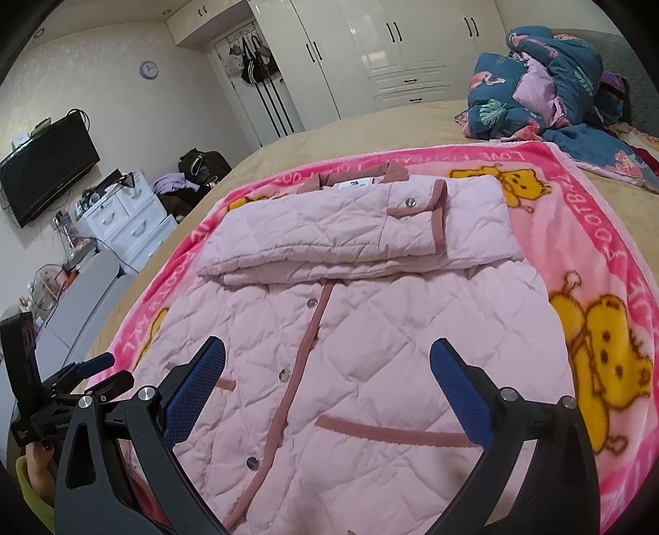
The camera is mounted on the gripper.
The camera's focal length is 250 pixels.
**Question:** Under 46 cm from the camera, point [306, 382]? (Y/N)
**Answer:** Y

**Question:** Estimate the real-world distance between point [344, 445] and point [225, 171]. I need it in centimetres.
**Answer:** Estimated: 237.5 cm.

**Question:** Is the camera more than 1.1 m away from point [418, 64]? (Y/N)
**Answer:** Y

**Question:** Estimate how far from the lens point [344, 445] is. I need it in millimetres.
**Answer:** Roughly 165 mm from the viewpoint.

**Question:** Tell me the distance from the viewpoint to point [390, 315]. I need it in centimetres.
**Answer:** Around 25.5 cm.

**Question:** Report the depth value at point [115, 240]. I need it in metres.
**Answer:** Looks like 1.121 m.

